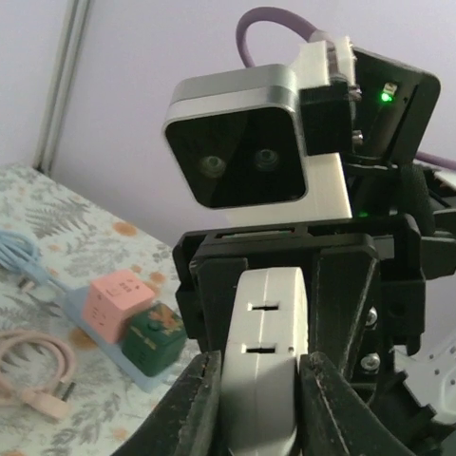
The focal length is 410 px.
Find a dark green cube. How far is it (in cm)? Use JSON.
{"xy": [153, 342], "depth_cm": 46.3}
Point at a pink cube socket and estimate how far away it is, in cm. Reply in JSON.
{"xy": [120, 294], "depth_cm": 49.7}
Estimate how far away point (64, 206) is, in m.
0.762
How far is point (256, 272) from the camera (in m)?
0.116
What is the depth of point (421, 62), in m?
0.636
